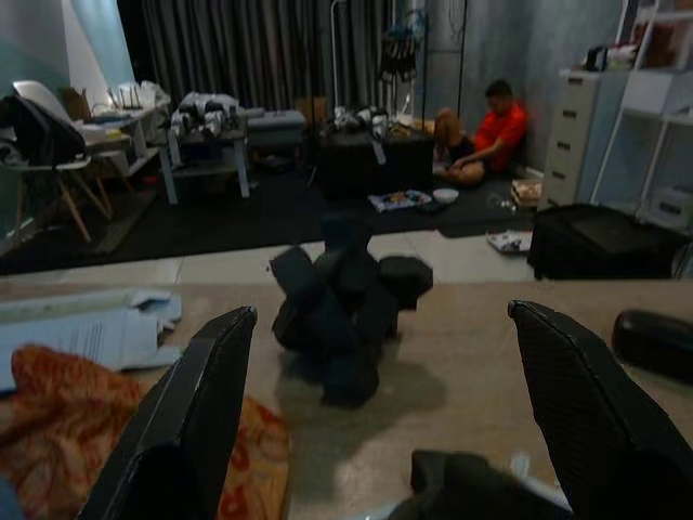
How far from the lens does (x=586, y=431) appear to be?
0.076 m

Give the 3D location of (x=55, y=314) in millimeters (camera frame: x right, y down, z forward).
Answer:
(-210, 39, 323)

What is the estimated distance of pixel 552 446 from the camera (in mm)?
89

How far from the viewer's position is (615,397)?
2.83 inches

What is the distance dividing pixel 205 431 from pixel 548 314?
0.071 metres

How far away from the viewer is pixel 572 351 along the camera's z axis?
0.264ft

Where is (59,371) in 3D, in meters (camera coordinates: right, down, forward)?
(-0.125, 0.048, 0.194)

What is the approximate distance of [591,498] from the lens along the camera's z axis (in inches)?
3.08

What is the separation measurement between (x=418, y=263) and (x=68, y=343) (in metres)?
0.235

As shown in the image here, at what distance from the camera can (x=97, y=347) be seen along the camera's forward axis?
0.293m

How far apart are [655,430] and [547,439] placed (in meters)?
0.025

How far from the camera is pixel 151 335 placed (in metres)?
0.306

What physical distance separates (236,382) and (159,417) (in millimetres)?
22

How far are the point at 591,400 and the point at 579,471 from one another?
15mm

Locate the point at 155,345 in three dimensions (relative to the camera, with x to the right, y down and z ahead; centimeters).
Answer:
(-12.9, 5.7, 30.1)

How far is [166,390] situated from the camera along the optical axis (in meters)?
0.075

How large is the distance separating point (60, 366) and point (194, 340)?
15.2 centimetres

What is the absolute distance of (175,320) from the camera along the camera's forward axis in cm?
33.3
